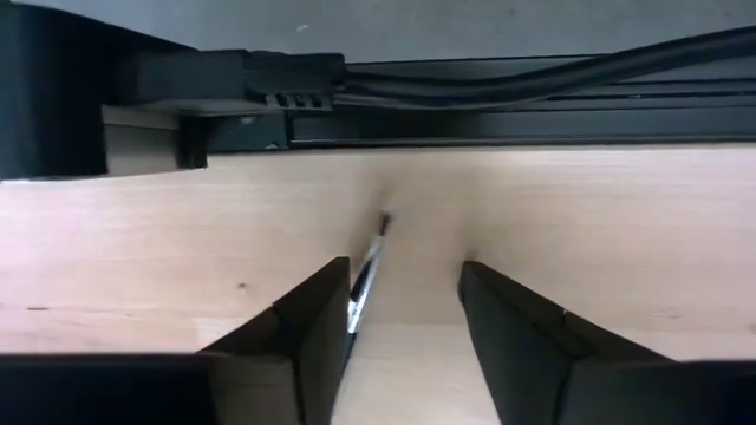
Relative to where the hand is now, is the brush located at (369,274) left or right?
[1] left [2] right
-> 1
